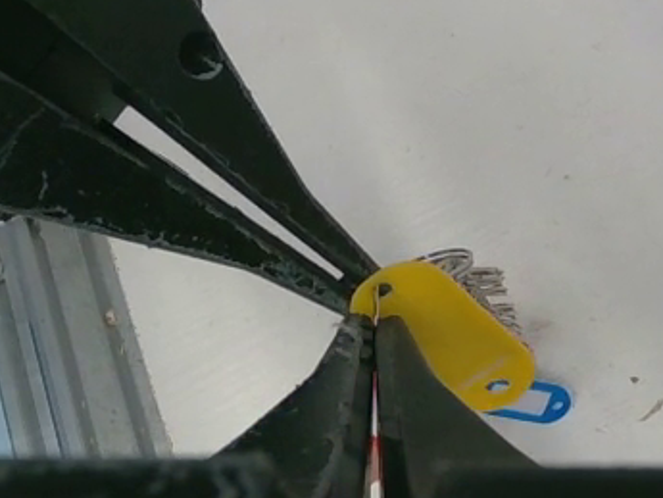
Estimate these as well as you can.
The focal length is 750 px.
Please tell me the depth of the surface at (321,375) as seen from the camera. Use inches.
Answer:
4.3
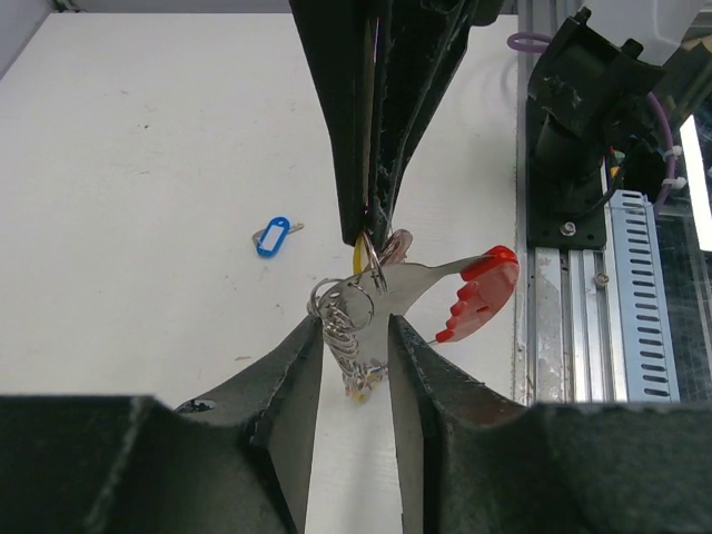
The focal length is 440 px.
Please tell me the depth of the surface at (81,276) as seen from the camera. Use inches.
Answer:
17.6
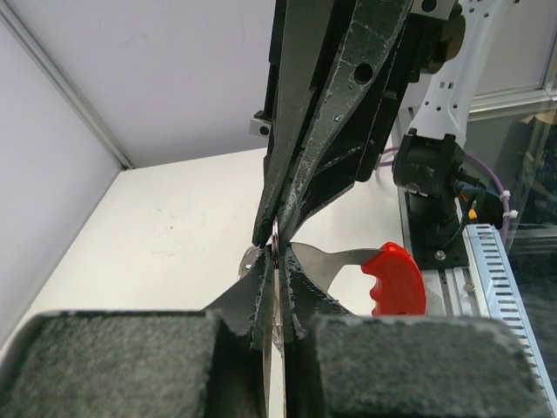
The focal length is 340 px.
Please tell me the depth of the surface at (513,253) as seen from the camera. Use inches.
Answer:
17.6
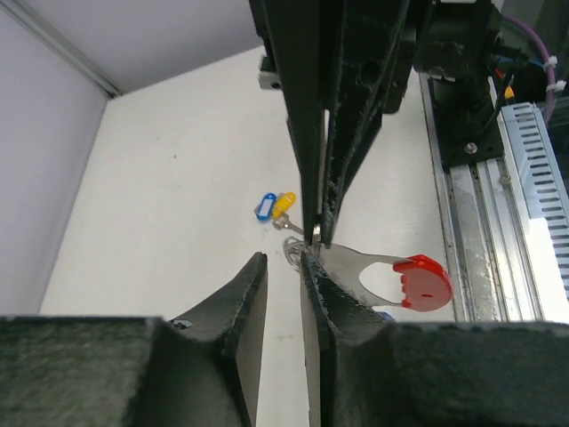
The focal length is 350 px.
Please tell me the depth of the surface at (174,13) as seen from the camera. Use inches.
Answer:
27.1
